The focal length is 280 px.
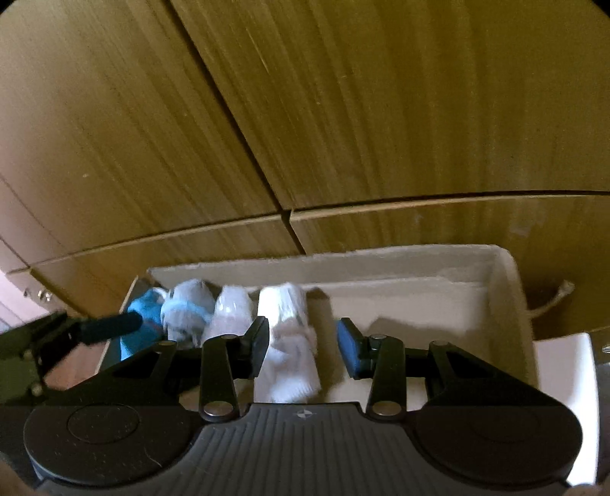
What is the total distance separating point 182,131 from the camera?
161mm

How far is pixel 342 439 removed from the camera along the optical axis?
0.05 m

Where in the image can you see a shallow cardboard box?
(511, 305)

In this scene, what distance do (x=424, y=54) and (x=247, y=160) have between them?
0.410ft

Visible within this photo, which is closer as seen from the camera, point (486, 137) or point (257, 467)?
point (257, 467)

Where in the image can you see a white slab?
(564,382)

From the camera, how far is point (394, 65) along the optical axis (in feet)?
0.37

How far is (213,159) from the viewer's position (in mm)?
179

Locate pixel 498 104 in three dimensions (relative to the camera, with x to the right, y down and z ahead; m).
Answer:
(0.105, -0.085, 0.111)

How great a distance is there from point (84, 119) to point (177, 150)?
0.297 ft

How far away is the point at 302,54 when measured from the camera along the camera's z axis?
11.7cm

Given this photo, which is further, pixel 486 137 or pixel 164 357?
pixel 486 137

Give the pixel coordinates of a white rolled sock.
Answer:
(290,343)

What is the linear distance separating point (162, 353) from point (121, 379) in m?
0.02

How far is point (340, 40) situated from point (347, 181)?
0.09 meters

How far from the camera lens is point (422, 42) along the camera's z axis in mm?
99

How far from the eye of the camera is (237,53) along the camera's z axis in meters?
0.12

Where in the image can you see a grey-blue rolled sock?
(187, 305)

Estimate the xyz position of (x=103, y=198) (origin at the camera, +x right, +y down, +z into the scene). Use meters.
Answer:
(-0.191, -0.063, 0.224)

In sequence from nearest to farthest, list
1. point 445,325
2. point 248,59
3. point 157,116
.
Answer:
point 248,59 → point 157,116 → point 445,325

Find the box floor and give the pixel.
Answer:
(419, 305)

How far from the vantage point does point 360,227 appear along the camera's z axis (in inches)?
7.99

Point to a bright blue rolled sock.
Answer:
(143, 309)
